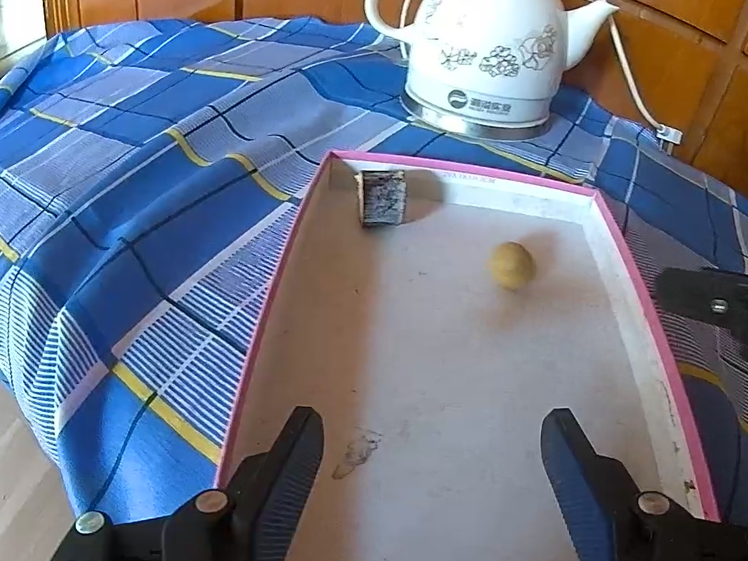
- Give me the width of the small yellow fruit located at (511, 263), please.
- Roughly 2.5 centimetres.
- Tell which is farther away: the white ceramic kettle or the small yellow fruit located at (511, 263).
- The white ceramic kettle.
